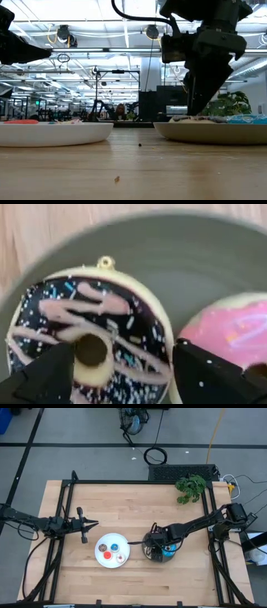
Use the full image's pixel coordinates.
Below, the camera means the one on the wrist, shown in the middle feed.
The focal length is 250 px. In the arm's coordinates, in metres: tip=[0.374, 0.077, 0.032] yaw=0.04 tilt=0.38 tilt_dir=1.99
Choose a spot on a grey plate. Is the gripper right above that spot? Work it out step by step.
Grey plate: at (199, 250)
Where the gripper would land: (123, 346)
Offset right in the picture ≈ 0.040 m
Offset up in the picture ≈ 0.048 m
Picture right, in the arm's axes = (cos(yaw), sin(yaw)) = (cos(0.04), sin(0.04)) = (0.999, 0.040)
Picture up, in the arm's axes = (-sin(yaw), cos(yaw)) = (-0.040, 0.999)
Move = offset right × picture right + offset up × picture up = 0.040 × (0.999, 0.040) + 0.048 × (-0.040, 0.999) = (0.038, 0.050) m
Goal = tip + move = (0.374, 0.077) + (0.038, 0.050) = (0.412, 0.127) m
Distance to move = √(0.038² + 0.050²) = 0.063 m
Lined up (within 0.02 m)? 0.063 ≥ 0.02, so no
